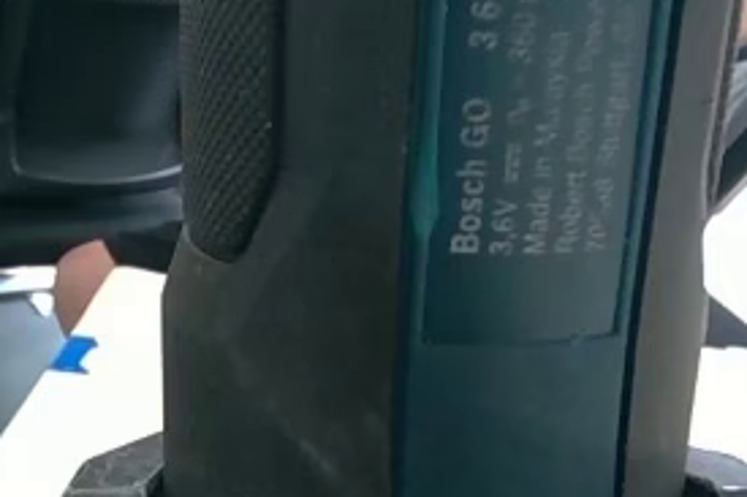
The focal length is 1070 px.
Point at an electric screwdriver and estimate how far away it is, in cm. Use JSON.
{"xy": [460, 4], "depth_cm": 5.7}
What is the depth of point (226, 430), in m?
0.069
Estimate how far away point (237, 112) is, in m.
0.064
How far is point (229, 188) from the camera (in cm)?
6.5
